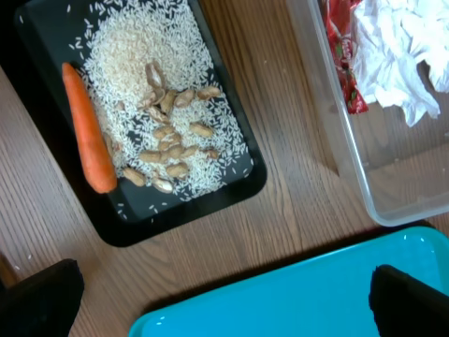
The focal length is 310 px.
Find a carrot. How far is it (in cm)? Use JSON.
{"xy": [96, 162], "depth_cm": 30.8}
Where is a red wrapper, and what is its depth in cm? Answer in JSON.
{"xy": [333, 20], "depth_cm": 27.3}
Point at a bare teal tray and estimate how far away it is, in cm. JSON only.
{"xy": [304, 300], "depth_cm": 38.4}
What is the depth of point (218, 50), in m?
0.307
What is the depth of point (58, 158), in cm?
30.6
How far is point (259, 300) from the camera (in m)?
0.382
